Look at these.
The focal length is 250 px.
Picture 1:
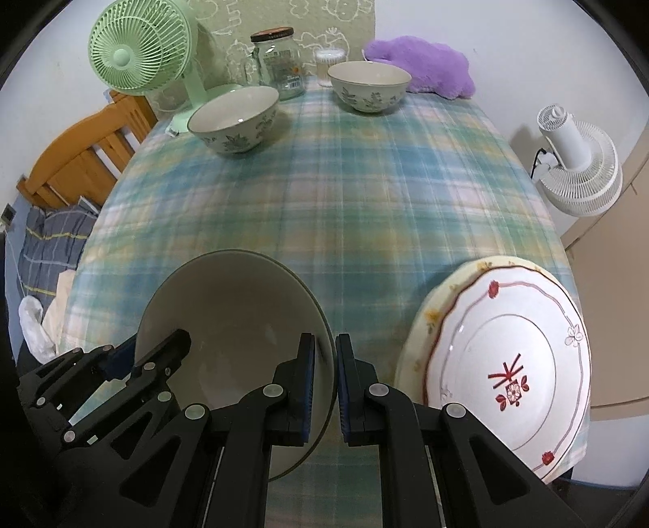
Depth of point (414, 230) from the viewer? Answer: About 23.1 cm from the camera.
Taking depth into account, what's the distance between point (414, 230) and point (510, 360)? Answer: About 15.1 cm.
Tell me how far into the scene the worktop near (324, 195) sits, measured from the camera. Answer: It's about 25.5 cm away.
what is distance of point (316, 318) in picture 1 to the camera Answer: 11.3 cm or so.
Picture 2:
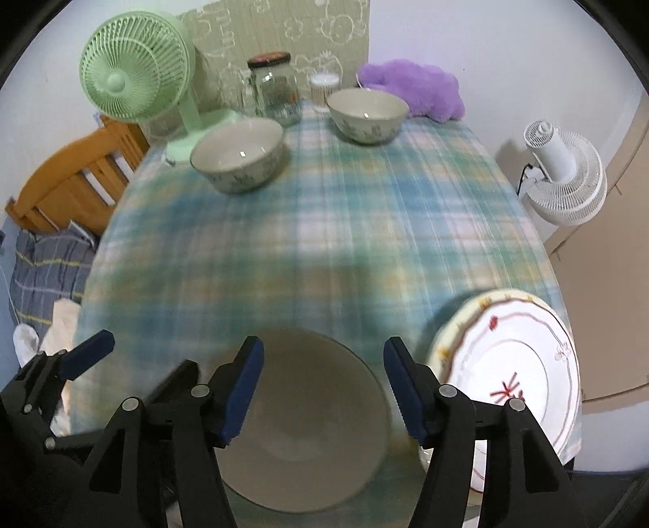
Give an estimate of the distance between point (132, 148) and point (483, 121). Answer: Somewhere around 90.6 cm.
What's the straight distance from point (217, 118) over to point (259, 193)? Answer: Estimated: 25.5 cm.
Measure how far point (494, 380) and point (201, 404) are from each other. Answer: Just about 22.6 cm.
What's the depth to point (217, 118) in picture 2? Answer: It's about 40.9 cm away.
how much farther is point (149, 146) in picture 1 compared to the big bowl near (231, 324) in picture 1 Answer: Close to 20.4 cm.
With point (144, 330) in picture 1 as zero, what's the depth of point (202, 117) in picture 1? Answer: The gap is 13.7 cm.
